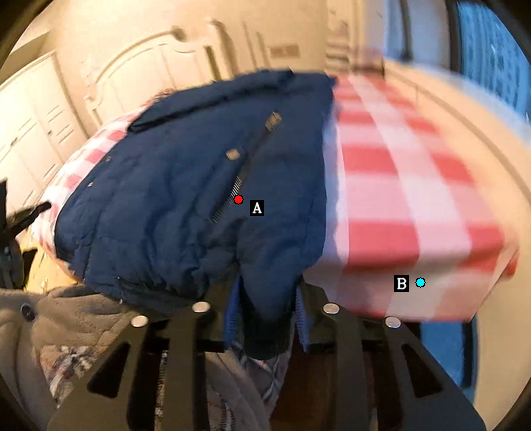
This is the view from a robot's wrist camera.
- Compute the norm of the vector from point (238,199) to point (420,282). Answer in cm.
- Just about 16.7 centimeters.
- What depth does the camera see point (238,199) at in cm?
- Maybe 15.5 centimeters.
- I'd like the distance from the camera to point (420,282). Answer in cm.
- Point (420,282) sits about 13.1 centimeters away.
